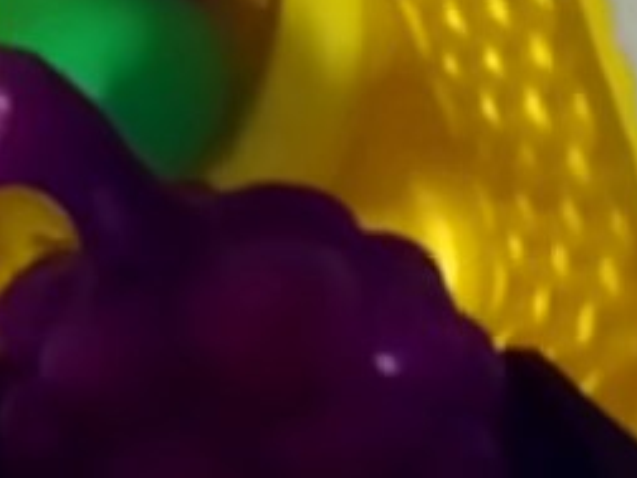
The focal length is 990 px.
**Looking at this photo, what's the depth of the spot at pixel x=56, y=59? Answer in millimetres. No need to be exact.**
224

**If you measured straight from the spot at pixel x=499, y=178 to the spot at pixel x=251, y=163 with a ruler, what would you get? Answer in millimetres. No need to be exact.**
68

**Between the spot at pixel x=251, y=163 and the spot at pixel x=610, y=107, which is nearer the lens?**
spot at pixel x=610, y=107

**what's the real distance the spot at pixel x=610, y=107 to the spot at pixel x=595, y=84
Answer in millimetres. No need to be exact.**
7

